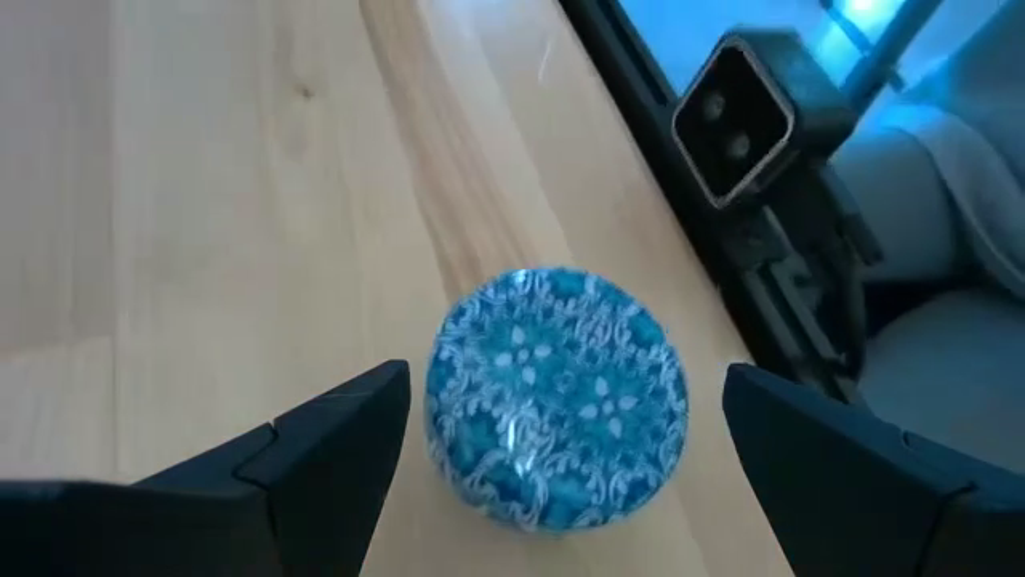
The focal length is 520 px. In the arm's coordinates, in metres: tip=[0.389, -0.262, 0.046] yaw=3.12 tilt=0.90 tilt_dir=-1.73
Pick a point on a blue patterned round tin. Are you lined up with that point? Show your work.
Blue patterned round tin: pixel (558, 393)
Where the gripper would land if lowered straight down: (562, 388)
Gap right in the image ≈ -0.001 m
Gap up in the image ≈ -0.001 m
Image right, in the arm's axes = (cos(yaw), sin(yaw)) = (cos(3.12), sin(3.12)) = (-1.000, 0.022)
Image up, in the arm's axes = (-sin(yaw), cos(yaw)) = (-0.022, -1.000)
Move = gap right × image right + gap up × image up = -0.001 × (-1.000, 0.022) + (-0.001) × (-0.022, -1.000) = (0.001, 0.001) m
Target = tip + move = (0.389, -0.262) + (0.001, 0.001) = (0.390, -0.261) m
Length of the move = √(0.001² + 0.001²) = 0.001 m
Lined up (within 0.02 m)? 0.001 < 0.02, so yes
